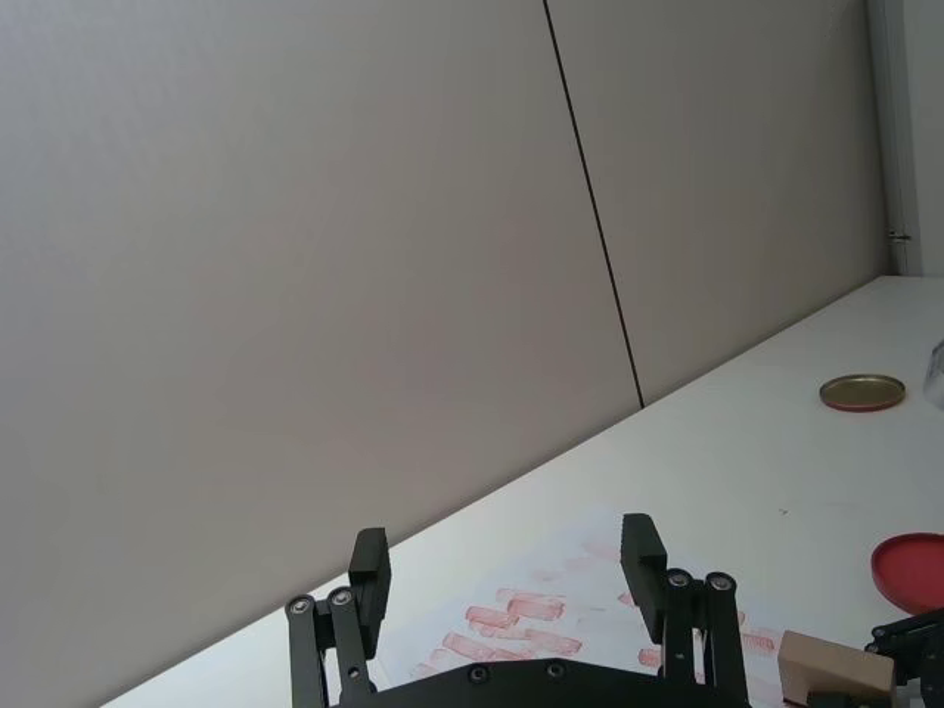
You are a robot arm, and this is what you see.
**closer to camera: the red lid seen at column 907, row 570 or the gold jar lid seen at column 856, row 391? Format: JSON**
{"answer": "red lid"}

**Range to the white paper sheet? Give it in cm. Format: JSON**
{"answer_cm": 35.8}

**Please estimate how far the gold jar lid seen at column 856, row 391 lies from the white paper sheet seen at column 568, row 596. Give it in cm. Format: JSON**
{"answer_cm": 32.3}

